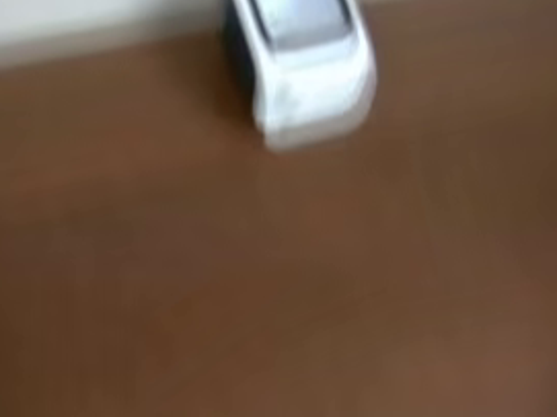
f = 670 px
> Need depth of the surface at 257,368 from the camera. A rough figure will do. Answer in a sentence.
It's 44 cm away.
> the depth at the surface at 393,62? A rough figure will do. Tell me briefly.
About 61 cm from the camera.
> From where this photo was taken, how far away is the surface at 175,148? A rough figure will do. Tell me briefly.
About 52 cm.
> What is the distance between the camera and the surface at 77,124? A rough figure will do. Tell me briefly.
52 cm from the camera.
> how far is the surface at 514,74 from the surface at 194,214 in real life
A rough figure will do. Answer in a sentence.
It comes to 31 cm.
